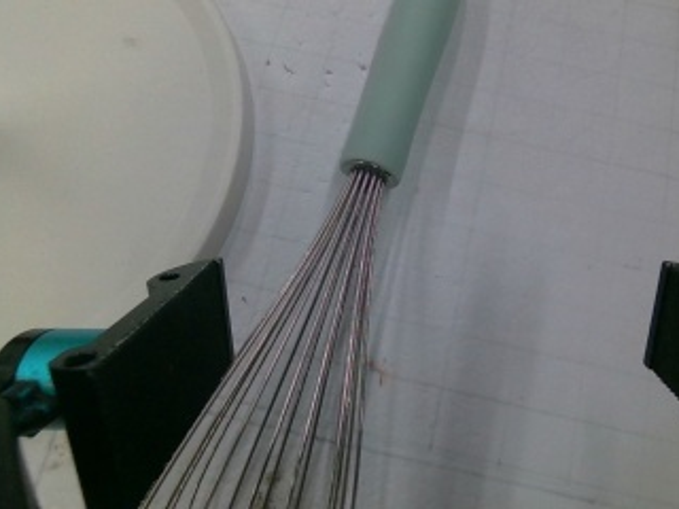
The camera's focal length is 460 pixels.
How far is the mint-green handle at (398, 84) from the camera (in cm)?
16.1
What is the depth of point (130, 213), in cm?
16.1
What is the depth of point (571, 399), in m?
0.159
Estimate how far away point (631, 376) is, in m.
0.162
